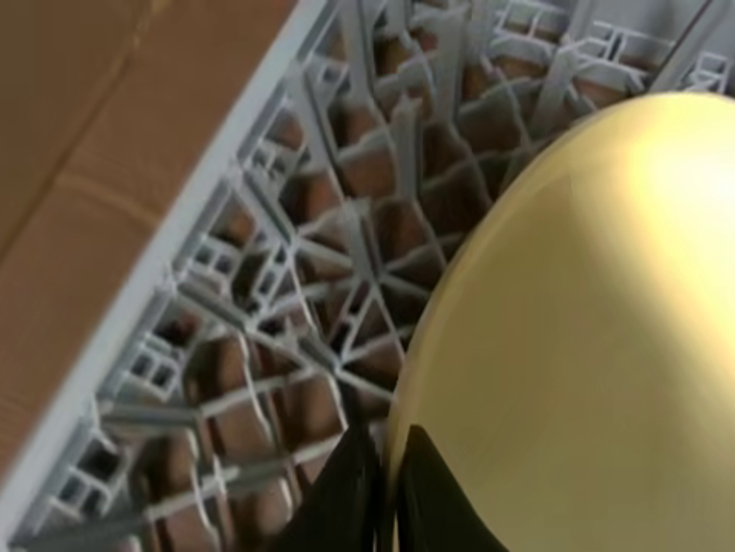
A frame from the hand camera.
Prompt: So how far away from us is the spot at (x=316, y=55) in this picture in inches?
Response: 12.0

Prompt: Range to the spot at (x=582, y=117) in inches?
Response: 11.2

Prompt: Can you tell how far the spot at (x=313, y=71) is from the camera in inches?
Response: 12.0

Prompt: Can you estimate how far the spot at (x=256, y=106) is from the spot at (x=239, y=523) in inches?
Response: 8.8

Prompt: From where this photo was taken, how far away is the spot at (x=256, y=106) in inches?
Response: 11.5

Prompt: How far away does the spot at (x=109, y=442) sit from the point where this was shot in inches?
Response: 9.8

